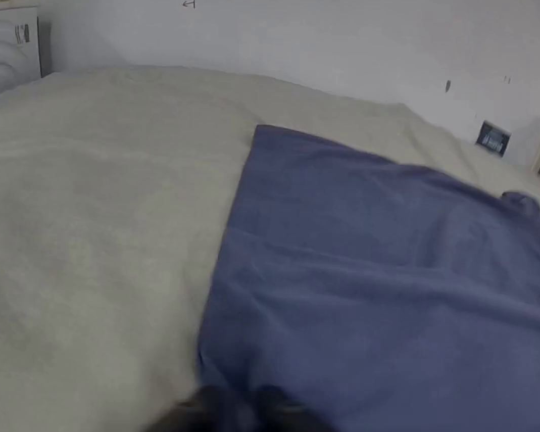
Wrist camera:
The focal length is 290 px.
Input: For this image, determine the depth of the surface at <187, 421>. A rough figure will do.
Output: 68 mm
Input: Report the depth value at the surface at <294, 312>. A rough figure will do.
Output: 147 mm
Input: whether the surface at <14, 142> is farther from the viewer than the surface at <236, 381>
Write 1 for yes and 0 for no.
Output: 1
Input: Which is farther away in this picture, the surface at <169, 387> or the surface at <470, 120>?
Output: the surface at <470, 120>
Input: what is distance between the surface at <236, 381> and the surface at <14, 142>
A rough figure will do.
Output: 379 mm
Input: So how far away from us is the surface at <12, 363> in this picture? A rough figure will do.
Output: 85 mm
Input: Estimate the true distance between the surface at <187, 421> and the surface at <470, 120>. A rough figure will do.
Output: 1339 mm
